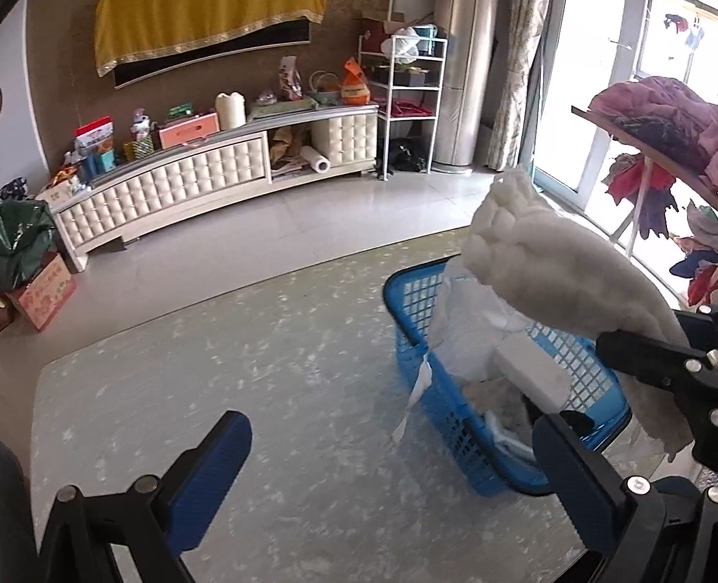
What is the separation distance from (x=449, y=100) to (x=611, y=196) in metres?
1.158

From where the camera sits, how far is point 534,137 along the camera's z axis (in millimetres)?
1631

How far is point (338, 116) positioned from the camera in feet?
4.584

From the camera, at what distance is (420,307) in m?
0.369

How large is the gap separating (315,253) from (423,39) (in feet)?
3.729

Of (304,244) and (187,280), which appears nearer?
(187,280)

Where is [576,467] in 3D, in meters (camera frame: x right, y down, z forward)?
(0.069, 0.056, 0.079)

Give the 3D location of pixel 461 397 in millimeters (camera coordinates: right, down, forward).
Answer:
(79, 81, 240)

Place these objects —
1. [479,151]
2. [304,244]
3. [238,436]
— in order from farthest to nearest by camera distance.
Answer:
[479,151]
[304,244]
[238,436]

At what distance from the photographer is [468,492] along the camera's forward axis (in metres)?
0.285

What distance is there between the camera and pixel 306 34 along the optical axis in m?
1.232

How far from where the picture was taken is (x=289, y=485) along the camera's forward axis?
293mm

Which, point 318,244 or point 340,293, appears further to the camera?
point 318,244

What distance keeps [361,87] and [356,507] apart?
5.142 ft

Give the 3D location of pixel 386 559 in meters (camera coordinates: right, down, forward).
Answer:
(0.021, 0.250, 0.238)

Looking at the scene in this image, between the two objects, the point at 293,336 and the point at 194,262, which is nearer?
the point at 293,336

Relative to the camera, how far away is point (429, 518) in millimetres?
267

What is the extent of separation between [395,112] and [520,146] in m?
0.835

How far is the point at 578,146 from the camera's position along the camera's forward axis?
1.466m

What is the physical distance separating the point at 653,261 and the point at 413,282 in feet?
5.814

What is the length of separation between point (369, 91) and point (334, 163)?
40.5 centimetres

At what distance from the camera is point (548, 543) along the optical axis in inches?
9.04

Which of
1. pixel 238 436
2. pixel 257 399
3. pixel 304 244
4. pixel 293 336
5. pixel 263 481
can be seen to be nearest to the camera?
pixel 238 436
